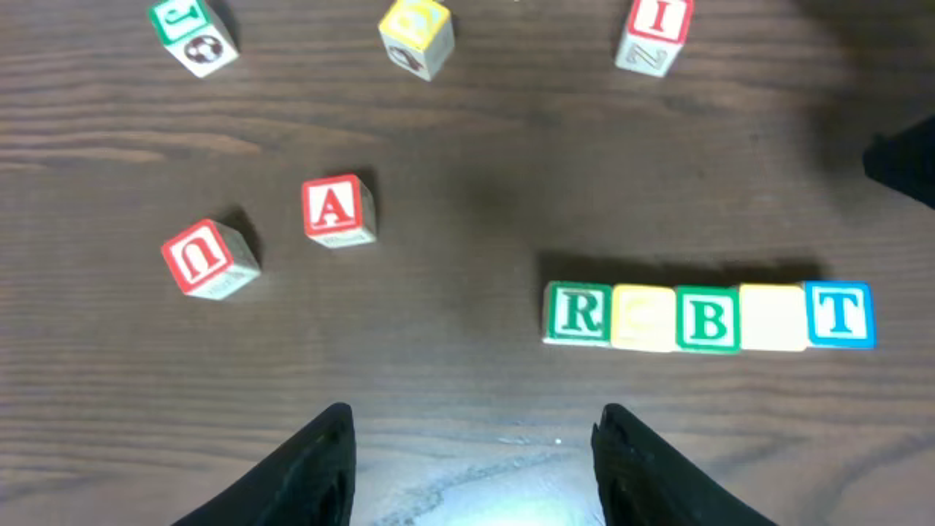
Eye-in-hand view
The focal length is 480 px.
**Question:** Can you tell me if the yellow cube seen at (x=645, y=304) is too wide for a gripper that opens to 1 cm?
**Answer:** yes

**Question:** Does the green cube seen at (x=709, y=304) measure narrower than 6 cm?
**Answer:** yes

**Question:** To be horizontally centred in the wrist-camera photo, does the yellow cube seen at (x=645, y=304) need to move right or left?
**Answer:** left

